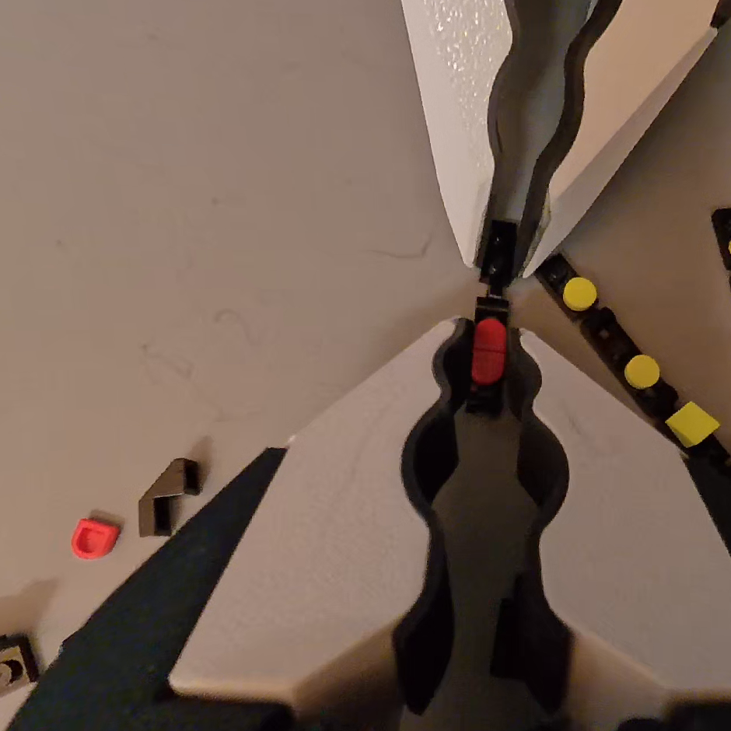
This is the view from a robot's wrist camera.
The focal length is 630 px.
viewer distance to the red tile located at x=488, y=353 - 14.6 cm
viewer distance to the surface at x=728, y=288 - 14.7 cm
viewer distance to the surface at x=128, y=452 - 15.5 cm
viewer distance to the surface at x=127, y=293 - 16.6 cm
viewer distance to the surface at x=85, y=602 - 14.8 cm
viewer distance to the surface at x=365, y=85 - 17.5 cm
